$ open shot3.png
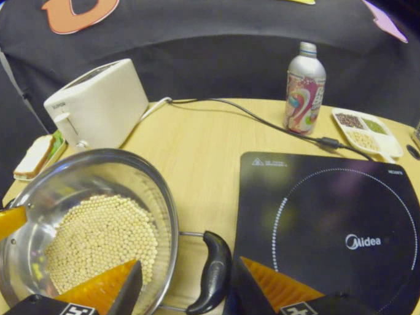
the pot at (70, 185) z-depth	22.0 centimeters
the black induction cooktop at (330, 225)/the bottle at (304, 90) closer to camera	The black induction cooktop
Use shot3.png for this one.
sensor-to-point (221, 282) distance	12.7 centimeters
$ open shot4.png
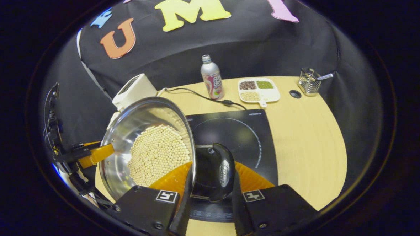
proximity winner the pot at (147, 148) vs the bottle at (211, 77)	The pot
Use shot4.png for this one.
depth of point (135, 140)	23.2 centimeters
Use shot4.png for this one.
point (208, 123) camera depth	31.8 centimeters
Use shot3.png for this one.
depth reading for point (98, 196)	22.9 centimeters
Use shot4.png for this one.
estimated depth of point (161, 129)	22.8 centimeters
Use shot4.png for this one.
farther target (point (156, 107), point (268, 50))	Point (268, 50)
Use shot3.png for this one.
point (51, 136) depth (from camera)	40.1 centimeters
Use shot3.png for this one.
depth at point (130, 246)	18.1 centimeters
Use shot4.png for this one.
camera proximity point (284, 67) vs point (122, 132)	Point (122, 132)
